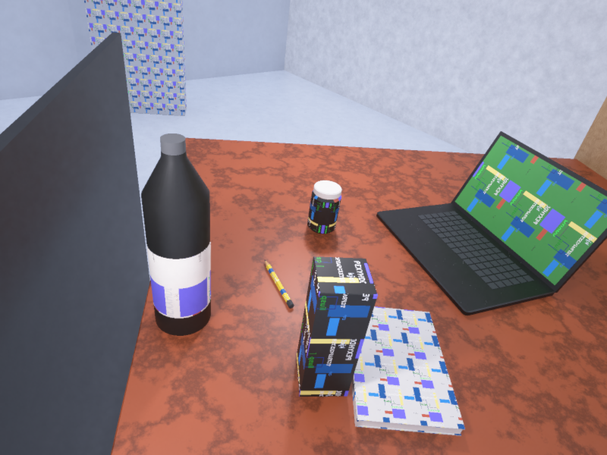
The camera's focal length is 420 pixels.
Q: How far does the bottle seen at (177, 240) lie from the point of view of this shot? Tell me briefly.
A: Roughly 55.3 centimetres.
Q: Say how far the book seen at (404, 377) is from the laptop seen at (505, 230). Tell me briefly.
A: Approximately 50.0 centimetres.
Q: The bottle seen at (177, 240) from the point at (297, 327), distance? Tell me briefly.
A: 26.0 centimetres
